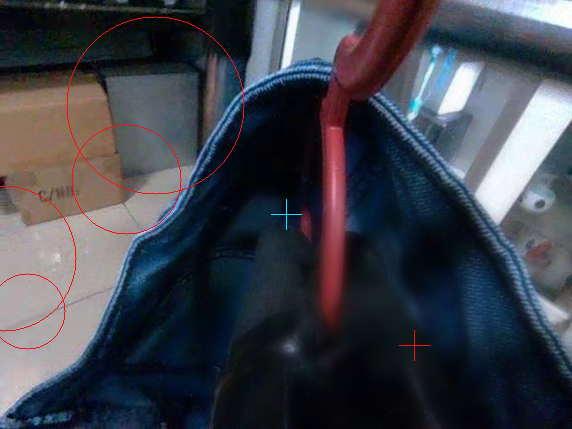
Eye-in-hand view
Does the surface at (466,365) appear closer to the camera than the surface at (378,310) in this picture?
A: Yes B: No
B
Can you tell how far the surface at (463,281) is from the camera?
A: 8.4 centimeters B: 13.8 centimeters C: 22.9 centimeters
A
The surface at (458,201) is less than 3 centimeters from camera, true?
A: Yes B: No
B
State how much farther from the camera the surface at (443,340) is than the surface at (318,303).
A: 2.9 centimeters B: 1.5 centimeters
A
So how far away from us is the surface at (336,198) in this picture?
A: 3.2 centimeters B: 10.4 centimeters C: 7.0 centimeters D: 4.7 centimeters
C
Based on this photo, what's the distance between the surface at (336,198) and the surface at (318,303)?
2.0 centimeters
